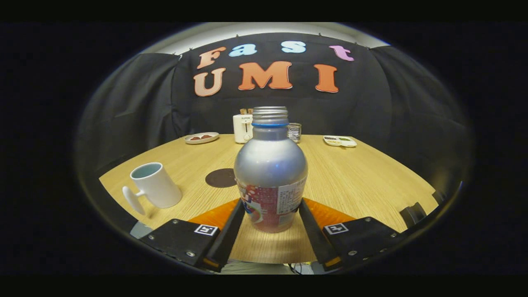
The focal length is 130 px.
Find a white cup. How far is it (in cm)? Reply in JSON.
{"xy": [158, 188], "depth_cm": 15.3}
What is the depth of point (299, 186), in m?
0.111
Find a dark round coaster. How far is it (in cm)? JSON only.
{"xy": [220, 177], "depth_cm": 31.1}
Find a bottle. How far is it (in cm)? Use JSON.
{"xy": [270, 161], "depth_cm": 9.8}
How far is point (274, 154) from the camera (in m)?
0.100
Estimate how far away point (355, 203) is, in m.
0.187
